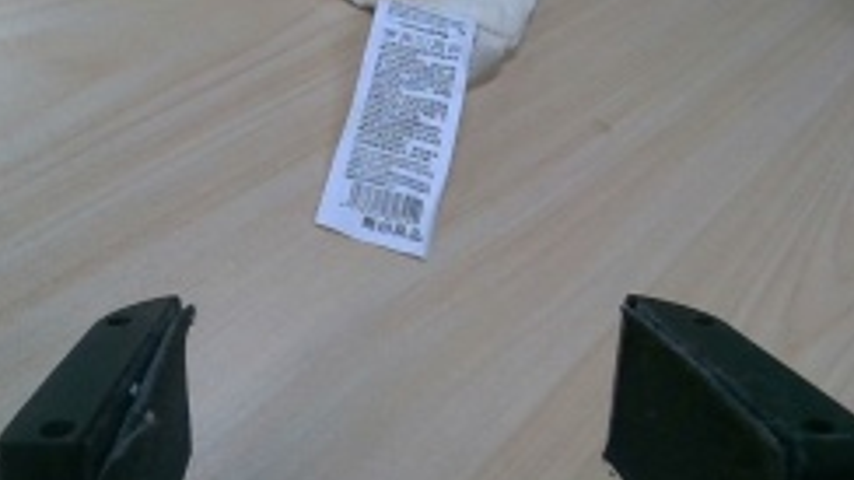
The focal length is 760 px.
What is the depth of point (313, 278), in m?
0.176
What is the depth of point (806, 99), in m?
0.277
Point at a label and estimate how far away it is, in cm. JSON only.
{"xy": [393, 155], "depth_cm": 19.8}
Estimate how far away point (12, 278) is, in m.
0.156
